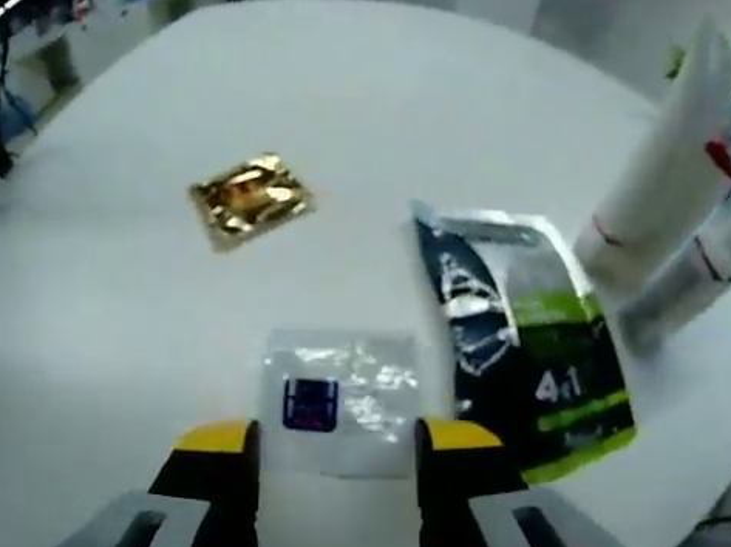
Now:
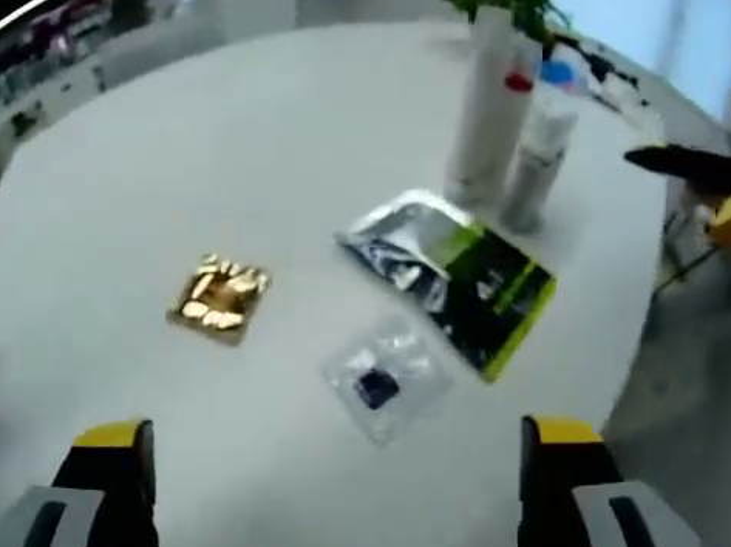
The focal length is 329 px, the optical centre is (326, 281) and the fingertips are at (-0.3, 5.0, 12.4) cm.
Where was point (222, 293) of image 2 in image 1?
[254, 194]
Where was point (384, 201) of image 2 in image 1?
[499, 209]
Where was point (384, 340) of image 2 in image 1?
[369, 358]
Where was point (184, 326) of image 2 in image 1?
[197, 206]
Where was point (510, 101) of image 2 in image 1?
[706, 174]
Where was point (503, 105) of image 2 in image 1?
[694, 174]
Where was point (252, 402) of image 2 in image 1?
[187, 315]
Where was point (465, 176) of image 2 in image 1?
[615, 233]
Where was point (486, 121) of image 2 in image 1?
[667, 180]
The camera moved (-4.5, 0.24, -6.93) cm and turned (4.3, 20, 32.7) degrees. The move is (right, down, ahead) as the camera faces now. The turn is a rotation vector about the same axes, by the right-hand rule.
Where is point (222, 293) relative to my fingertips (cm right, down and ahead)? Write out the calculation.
Same point in image 1: (254, 194)
Lens distortion: small
Corrected for the turn = (254, 194) rotated by (-4.3, -20, -32.7) degrees = (89, 303)
Shift in x = 89 - 222 = -133 px
Pixels from centre = 89 - 326 = -237 px
Depth = (focal length * move right - pixels from centre * move ahead) / shift = (329 * (-4.5) - (-237) * (-6.93)) / (-133) = (-1480.5 - 1642.41) / (-133) = -3122.91 / (-133) = 23.5 cm
Right of the camera ~ -7.7 cm
Down from the camera ~ 0.9 cm
From the fingertips = (right, down, depth) - fingertips = (-7.7, 0.9, 23.5) - (-0.3, 5.0, 12.4) = (-7.4, -4.1, 11.1) cm
Between the fingers? no
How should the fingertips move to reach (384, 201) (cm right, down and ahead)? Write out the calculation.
Same point in image 1: (499, 209)
Lens distortion: too large to triangulate
Estimated depth ~ 29.2 cm
Right of the camera ~ 5.2 cm
Down from the camera ~ -7.3 cm
From the fingertips = (right, down, depth) - fingertips = (5.2, -7.3, 29.2) - (-0.3, 5.0, 12.4) = (5.5, -12.3, 16.8) cm
Between the fingers? no
